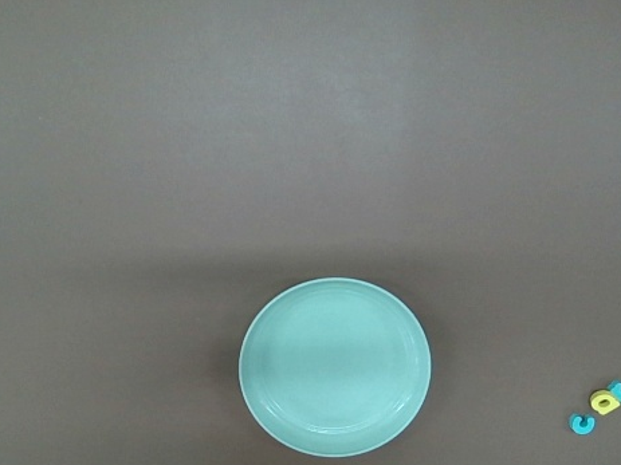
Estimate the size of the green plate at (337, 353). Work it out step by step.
Physical size ~ 19.7 cm
Edge pixels: (239, 367), (429, 367)
Size in the image = 429 - 239 = 190 px
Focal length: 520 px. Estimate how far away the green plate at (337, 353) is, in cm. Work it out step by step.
Distance = focal length * physical size / size in the image = 520 * 19.7 / 190 = 53.9 cm
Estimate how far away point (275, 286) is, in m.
0.54
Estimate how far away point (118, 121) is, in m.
0.50
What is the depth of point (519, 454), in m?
0.59
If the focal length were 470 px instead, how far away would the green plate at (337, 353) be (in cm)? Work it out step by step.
Distance = focal length * physical size / size in the image = 470 * 19.7 / 190 = 48.7 cm
